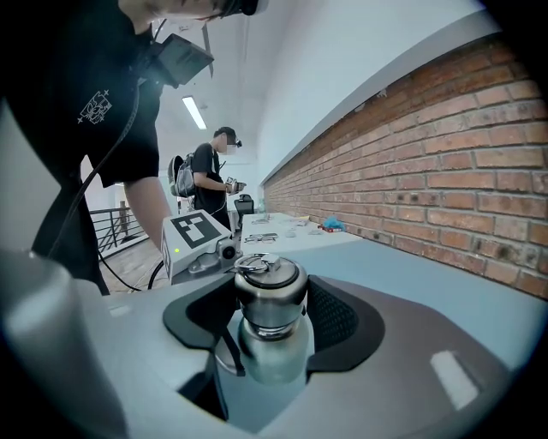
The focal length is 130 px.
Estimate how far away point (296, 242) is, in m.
0.606
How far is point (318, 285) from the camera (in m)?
0.072
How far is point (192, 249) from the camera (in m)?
0.132
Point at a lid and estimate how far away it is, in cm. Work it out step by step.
Location: (265, 270)
Endpoints: (239, 271), (298, 271)
Size in the image = 298 - 239 = 59 px
Actual size ~ 3.9 cm
Distance from the camera = focal length * actual size / size in the image = 130 * 3.9 / 59 = 8.6 cm
